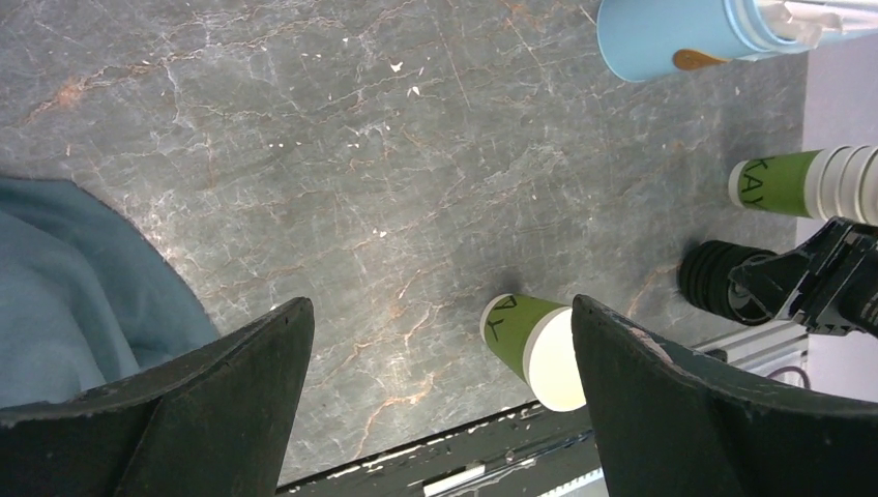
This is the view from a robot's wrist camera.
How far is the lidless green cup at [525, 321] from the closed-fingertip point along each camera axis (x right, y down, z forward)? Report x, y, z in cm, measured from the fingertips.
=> 6.9, 4.2, 22.8
